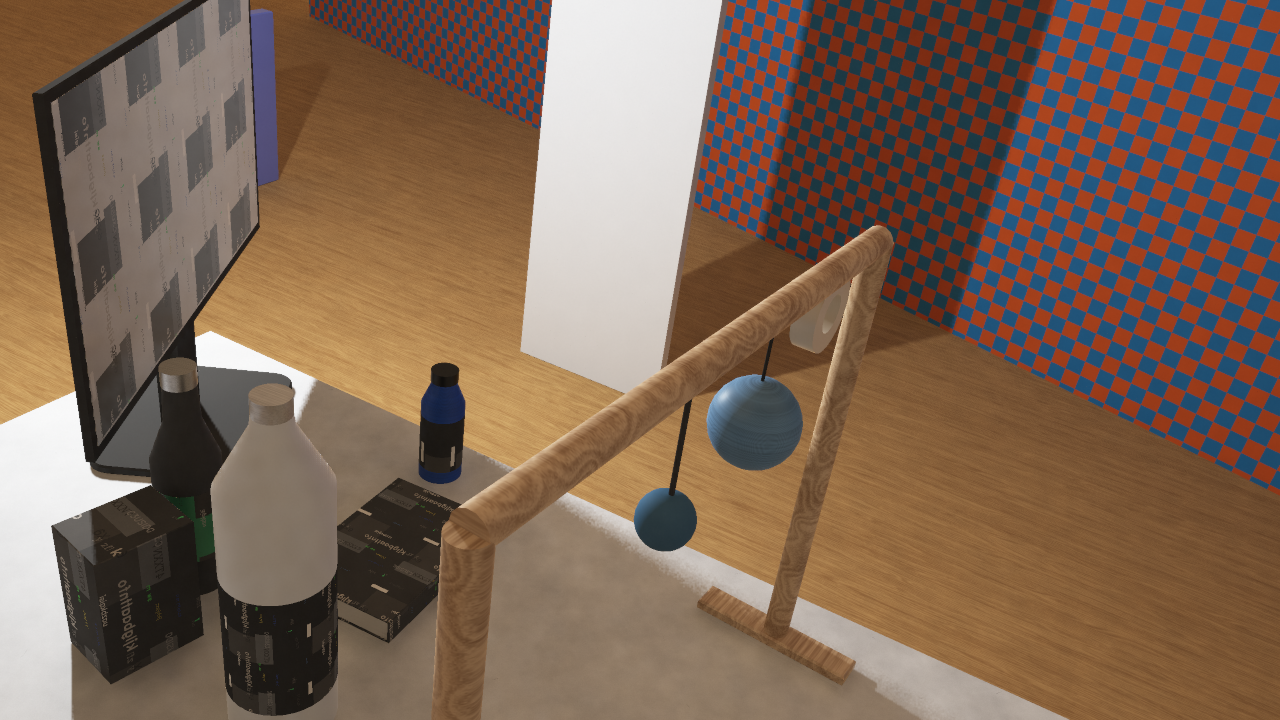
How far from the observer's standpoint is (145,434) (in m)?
1.183

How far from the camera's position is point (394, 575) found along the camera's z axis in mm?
1020

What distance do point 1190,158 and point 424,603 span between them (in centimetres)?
245.8

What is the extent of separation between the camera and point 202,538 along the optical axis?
96.9cm

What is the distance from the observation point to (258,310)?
9.513 feet

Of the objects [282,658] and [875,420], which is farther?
[875,420]

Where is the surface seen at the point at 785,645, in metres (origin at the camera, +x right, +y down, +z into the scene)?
(0.140, 0.274, 1.028)

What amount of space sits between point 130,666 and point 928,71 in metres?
2.851

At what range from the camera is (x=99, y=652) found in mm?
888

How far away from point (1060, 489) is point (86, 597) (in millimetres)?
2340

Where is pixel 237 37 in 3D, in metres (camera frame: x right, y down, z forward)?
(-0.459, -0.368, 1.221)

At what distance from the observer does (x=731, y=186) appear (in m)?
3.864

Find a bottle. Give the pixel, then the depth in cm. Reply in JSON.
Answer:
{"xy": [277, 567], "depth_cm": 77.0}

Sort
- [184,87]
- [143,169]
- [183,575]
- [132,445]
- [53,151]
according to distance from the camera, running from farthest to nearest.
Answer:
1. [132,445]
2. [184,87]
3. [143,169]
4. [183,575]
5. [53,151]

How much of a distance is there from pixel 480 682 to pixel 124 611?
506 mm

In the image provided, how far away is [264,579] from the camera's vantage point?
30.45 inches

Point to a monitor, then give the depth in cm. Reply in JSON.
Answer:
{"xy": [151, 218], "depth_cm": 101.2}

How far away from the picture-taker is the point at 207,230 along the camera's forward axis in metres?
1.182

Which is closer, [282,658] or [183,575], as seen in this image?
[282,658]
